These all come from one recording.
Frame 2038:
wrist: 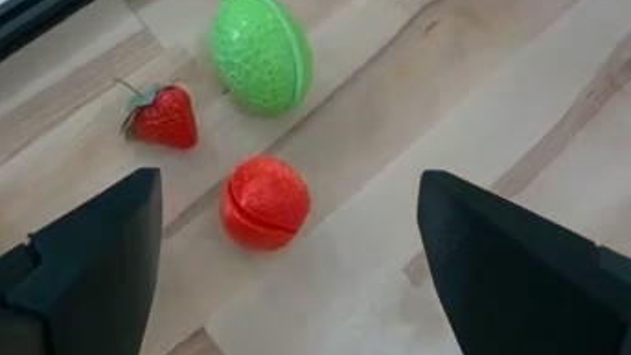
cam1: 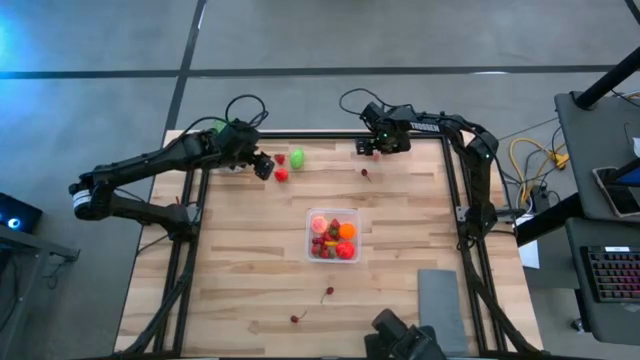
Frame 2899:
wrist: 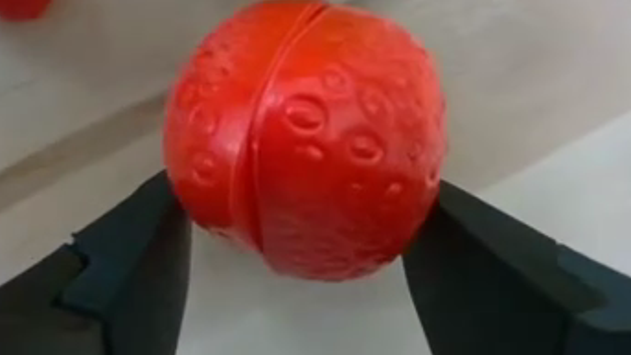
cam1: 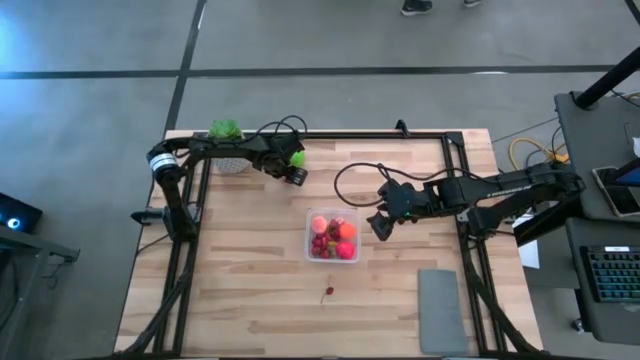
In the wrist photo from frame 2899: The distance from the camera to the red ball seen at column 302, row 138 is 76 mm.
